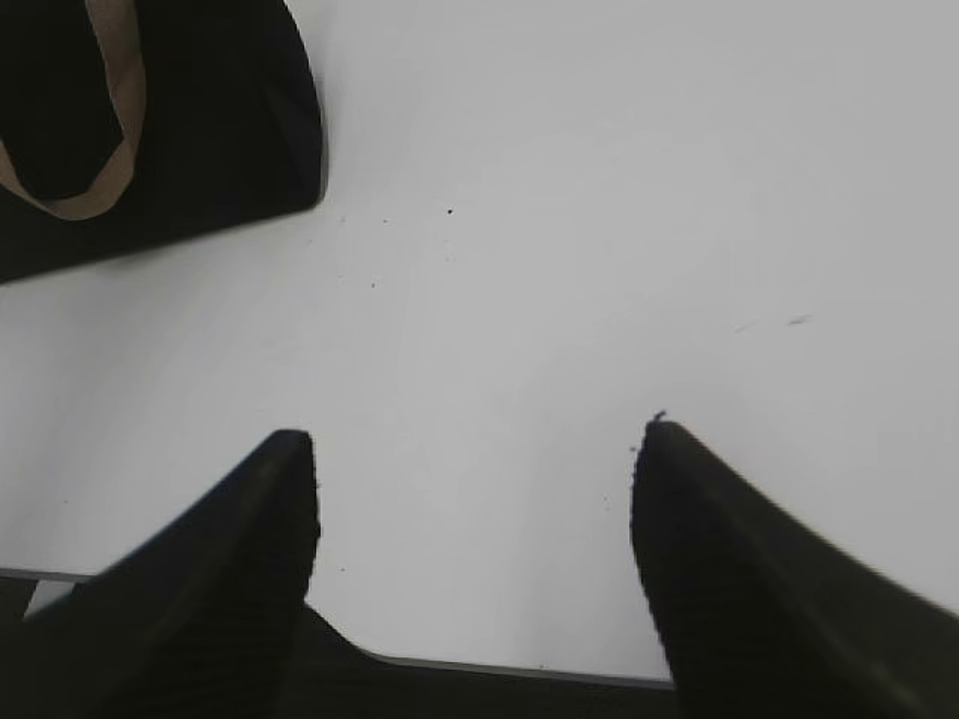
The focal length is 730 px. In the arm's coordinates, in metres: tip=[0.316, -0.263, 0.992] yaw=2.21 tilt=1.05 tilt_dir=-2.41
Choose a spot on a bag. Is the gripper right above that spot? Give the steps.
Bag: pixel (210, 135)
Going straight down, the gripper lands at: (548, 703)
Gap right in the picture ≈ -0.181 m
Gap up in the picture ≈ 0.309 m
Picture right, in the arm's axes = (cos(yaw), sin(yaw)) = (cos(2.21), sin(2.21)) = (-0.597, 0.803)
Picture up, in the arm's axes = (-sin(yaw), cos(yaw)) = (-0.803, -0.597)
Move = gap right × picture right + gap up × picture up = -0.181 × (-0.597, 0.803) + 0.309 × (-0.803, -0.597) = (-0.140, -0.330) m
New position = tip + move = (0.316, -0.263) + (-0.140, -0.330) = (0.176, -0.593) m
Length of the move = √((-0.140)² + (-0.330)²) = 0.358 m
Lined up (within 0.02 m)? 0.358 ≥ 0.02, so no
